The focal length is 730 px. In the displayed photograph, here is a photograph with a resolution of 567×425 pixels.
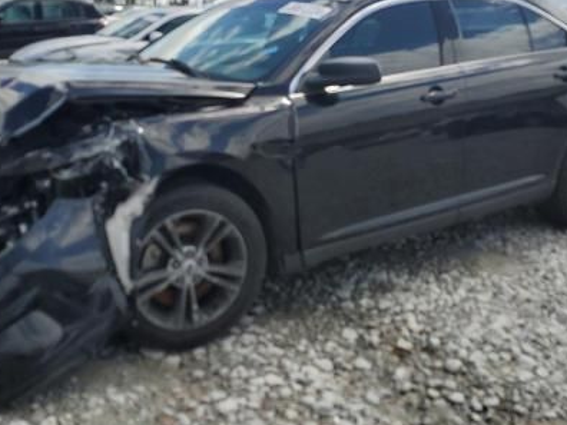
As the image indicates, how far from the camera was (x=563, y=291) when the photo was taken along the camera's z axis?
13.4ft

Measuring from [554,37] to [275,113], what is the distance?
2346 mm

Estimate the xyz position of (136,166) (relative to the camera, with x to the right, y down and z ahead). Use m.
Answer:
(-0.61, -0.19, 3.03)

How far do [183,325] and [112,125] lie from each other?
95 centimetres

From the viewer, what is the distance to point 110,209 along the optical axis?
2.98m

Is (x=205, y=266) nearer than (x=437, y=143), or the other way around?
(x=205, y=266)

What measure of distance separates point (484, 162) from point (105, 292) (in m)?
2.41

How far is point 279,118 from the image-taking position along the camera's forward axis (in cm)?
345

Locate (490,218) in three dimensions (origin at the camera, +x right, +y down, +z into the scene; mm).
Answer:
(1474, 38, 5249)

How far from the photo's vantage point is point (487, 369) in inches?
128

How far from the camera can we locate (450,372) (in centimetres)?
324

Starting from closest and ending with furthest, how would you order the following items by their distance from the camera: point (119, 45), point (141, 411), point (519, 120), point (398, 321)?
point (141, 411)
point (398, 321)
point (519, 120)
point (119, 45)

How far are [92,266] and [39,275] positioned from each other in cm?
20

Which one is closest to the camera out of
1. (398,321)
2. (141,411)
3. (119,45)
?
(141,411)

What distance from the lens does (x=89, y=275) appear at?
2.90 meters

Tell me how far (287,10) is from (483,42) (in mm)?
1227

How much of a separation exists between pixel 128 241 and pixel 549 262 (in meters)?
2.68

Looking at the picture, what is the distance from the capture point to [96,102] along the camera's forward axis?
303 centimetres

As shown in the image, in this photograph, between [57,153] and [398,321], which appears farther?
[398,321]

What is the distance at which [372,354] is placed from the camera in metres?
3.40

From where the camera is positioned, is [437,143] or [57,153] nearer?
[57,153]

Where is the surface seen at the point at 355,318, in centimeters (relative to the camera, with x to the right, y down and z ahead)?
(36, 53, 374)

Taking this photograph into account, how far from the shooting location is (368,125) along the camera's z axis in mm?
3746
